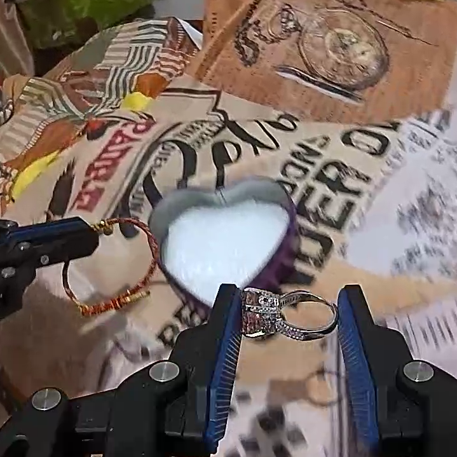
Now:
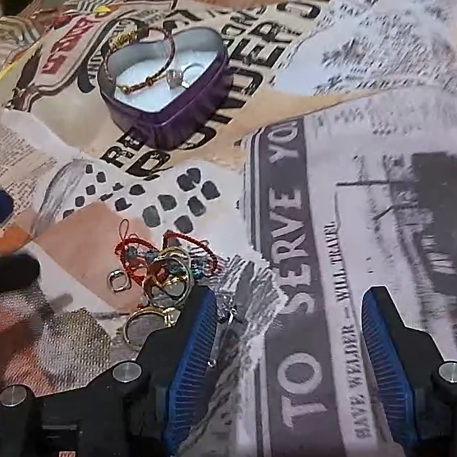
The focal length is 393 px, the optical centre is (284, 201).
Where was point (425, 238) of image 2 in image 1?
out of view
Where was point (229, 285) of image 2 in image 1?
out of view
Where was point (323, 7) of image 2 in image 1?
[391, 137]
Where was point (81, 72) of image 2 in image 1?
[122, 210]
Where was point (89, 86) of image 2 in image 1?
[133, 231]
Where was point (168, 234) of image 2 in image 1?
out of view
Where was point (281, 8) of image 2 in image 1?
[347, 140]
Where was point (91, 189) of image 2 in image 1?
hidden
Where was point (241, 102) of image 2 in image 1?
[309, 278]
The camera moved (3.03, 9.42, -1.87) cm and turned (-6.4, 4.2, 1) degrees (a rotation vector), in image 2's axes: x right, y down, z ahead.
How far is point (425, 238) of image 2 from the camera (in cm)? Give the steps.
Match in image 1: out of view, so can't triangulate
Depth by eye ≈ 17.8 cm
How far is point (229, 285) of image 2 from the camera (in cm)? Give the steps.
Match in image 1: out of view, so can't triangulate
Depth by eye ≈ 15.8 cm
